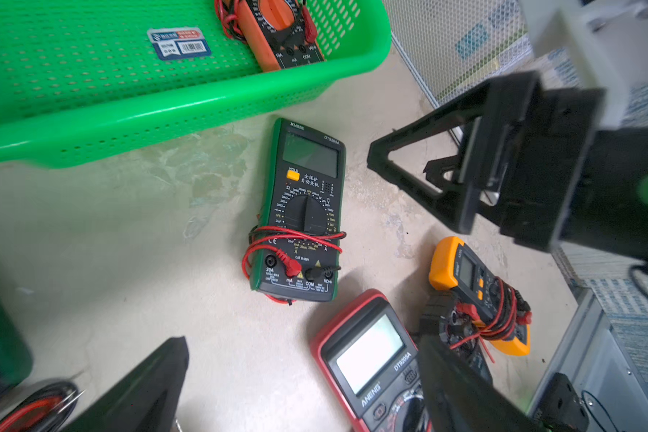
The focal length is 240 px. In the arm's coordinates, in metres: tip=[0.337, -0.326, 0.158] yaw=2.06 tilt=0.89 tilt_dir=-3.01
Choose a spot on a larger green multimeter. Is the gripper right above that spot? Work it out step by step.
Larger green multimeter: pixel (302, 206)
Where the gripper would land: (243, 324)
Gap right in the image ~ 0.042 m
Gap up in the image ~ 0.098 m
Image right, in the arm's axes = (cos(yaw), sin(yaw)) = (cos(2.06), sin(2.06)) = (-0.470, 0.883)
Image up, in the arm's axes = (-sin(yaw), cos(yaw)) = (-0.883, -0.470)
Move = gap right * image right + gap up * image up = 0.042 * (-0.470, 0.883) + 0.098 * (-0.883, -0.470) = (-0.106, -0.009) m
New position = tip + move = (0.337, -0.326) + (-0.106, -0.009) = (0.231, -0.335) m
Distance to move = sqrt((-0.106)**2 + (-0.009)**2) = 0.106 m
Lined up (within 0.02 m)? 0.106 >= 0.02, so no
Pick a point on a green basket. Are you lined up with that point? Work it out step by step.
Green basket: pixel (74, 95)
Where the gripper would land: (243, 324)
Gap right in the image ~ -0.153 m
Gap up in the image ~ 0.168 m
Image right, in the arm's axes = (cos(yaw), sin(yaw)) = (cos(2.06), sin(2.06)) = (-0.470, 0.883)
Image up, in the arm's axes = (-sin(yaw), cos(yaw)) = (-0.883, -0.470)
Move = gap right * image right + gap up * image up = -0.153 * (-0.470, 0.883) + 0.168 * (-0.883, -0.470) = (-0.076, -0.214) m
New position = tip + move = (0.337, -0.326) + (-0.076, -0.214) = (0.261, -0.540) m
Distance to move = sqrt((-0.076)**2 + (-0.214)**2) = 0.227 m
Lined up (within 0.02 m)? 0.227 >= 0.02, so no
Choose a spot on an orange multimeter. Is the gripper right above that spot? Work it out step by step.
Orange multimeter: pixel (459, 274)
Where the gripper would land: (243, 324)
Gap right in the image ~ 0.232 m
Gap up in the image ~ 0.045 m
Image right, in the arm's axes = (cos(yaw), sin(yaw)) = (cos(2.06), sin(2.06)) = (-0.470, 0.883)
Image up, in the arm's axes = (-sin(yaw), cos(yaw)) = (-0.883, -0.470)
Move = gap right * image right + gap up * image up = 0.232 * (-0.470, 0.883) + 0.045 * (-0.883, -0.470) = (-0.149, 0.184) m
New position = tip + move = (0.337, -0.326) + (-0.149, 0.184) = (0.188, -0.142) m
Distance to move = sqrt((-0.149)**2 + 0.184**2) = 0.237 m
Lined up (within 0.02 m)? 0.237 >= 0.02, so no
